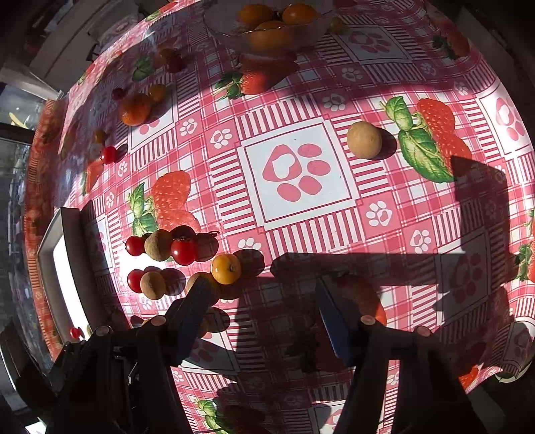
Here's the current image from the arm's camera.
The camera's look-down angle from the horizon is 77 degrees.
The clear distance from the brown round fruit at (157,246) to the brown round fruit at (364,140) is 5.8 inches.
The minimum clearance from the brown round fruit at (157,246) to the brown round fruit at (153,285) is 0.6 inches.
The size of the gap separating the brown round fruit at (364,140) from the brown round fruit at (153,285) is 7.0 inches.
